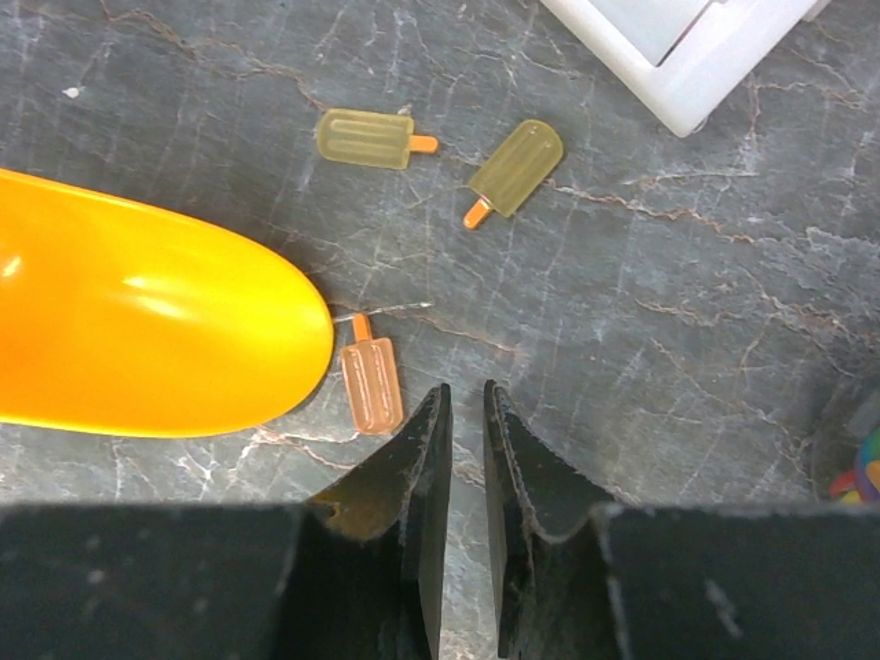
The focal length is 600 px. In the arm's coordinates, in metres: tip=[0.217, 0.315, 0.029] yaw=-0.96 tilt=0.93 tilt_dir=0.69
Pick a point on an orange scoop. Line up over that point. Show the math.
Orange scoop: pixel (96, 316)
Going straight down, the gripper lands at: (474, 392)
Gap right in the image ≈ -0.092 m
Gap up in the image ≈ 0.020 m
Image right, in the arm's axes = (cos(yaw), sin(yaw)) = (cos(-0.96), sin(-0.96)) = (0.574, -0.819)
Image up, in the arm's axes = (-sin(yaw), cos(yaw)) = (0.819, 0.574)
Move = gap right × image right + gap up × image up = -0.092 × (0.574, -0.819) + 0.020 × (0.819, 0.574) = (-0.036, 0.087) m
New position = tip + move = (0.217, 0.315) + (-0.036, 0.087) = (0.181, 0.402) m
Length of the move = √((-0.036)² + 0.087²) = 0.094 m
Lined up to begin with (within 0.02 m)? 0.094 ≥ 0.02, so no
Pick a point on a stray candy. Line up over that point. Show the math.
Stray candy: pixel (365, 138)
Going straight down, the gripper lands at: (474, 392)
Gap right in the image ≈ -0.031 m
Gap up in the image ≈ 0.073 m
Image right, in the arm's axes = (cos(yaw), sin(yaw)) = (cos(-0.96), sin(-0.96)) = (0.574, -0.819)
Image up, in the arm's axes = (-sin(yaw), cos(yaw)) = (0.819, 0.574)
Move = gap right × image right + gap up × image up = -0.031 × (0.574, -0.819) + 0.073 × (0.819, 0.574) = (0.042, 0.067) m
New position = tip + move = (0.217, 0.315) + (0.042, 0.067) = (0.259, 0.382) m
Length of the move = √(0.042² + 0.067²) = 0.079 m
Lined up to begin with (within 0.02 m)? 0.079 ≥ 0.02, so no
